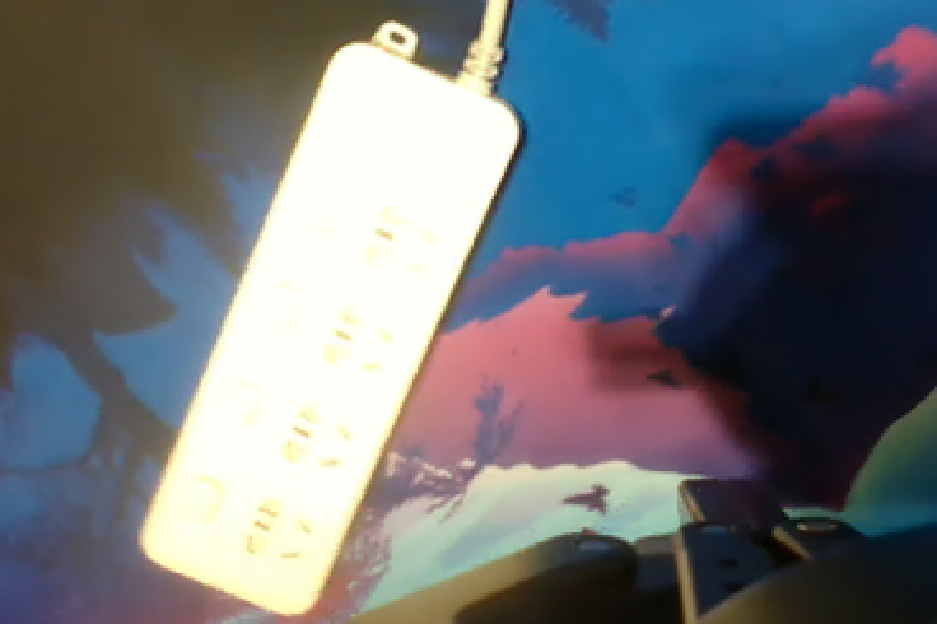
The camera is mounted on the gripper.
**Give me a length estimate for the power strip. No need to be exact. Don't use digits.**
two hundred twenty-six millimetres

**Quick check: width of the power strip? No need to be exact. Don't use digits.**
seventy-four millimetres

